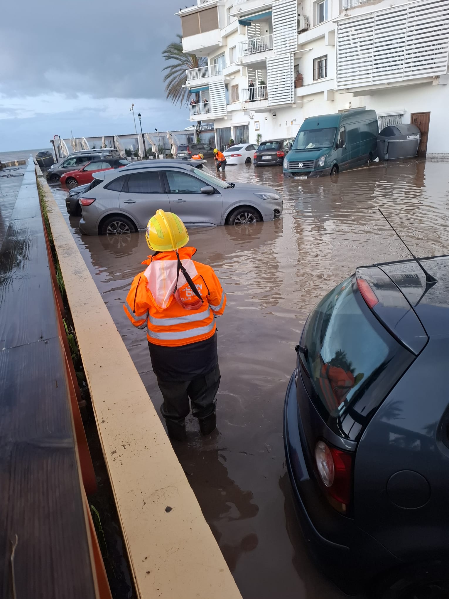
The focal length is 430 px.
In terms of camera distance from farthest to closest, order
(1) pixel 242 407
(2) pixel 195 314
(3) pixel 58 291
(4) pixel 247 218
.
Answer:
(4) pixel 247 218 > (3) pixel 58 291 > (1) pixel 242 407 > (2) pixel 195 314

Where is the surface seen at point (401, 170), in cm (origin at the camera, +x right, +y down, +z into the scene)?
(729, -532, 1781)

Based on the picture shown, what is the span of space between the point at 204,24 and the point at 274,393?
45096 millimetres

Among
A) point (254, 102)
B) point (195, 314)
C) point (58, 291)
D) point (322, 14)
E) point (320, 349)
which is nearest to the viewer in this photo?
point (320, 349)

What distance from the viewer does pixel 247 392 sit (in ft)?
12.8

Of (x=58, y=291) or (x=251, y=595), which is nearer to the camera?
(x=251, y=595)

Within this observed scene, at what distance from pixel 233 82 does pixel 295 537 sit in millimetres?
43135

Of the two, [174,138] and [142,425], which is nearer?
[142,425]

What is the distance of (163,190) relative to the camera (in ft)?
32.1

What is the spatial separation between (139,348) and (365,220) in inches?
274

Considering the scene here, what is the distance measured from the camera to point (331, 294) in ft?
8.90

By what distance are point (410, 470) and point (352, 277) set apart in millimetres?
1215

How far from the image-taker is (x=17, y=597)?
813 mm

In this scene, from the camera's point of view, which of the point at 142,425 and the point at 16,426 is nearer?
the point at 16,426

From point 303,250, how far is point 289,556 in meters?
6.25

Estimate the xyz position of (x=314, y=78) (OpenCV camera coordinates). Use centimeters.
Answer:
(619, -1514, 2959)

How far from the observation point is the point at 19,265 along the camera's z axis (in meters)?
3.42

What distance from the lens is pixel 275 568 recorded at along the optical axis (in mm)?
2326

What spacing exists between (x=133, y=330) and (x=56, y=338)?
3249mm

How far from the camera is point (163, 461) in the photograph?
216 centimetres

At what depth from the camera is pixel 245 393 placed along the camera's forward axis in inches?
153

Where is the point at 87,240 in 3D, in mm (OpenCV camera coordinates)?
(-3272, -1413, 10305)

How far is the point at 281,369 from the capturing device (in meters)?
4.21
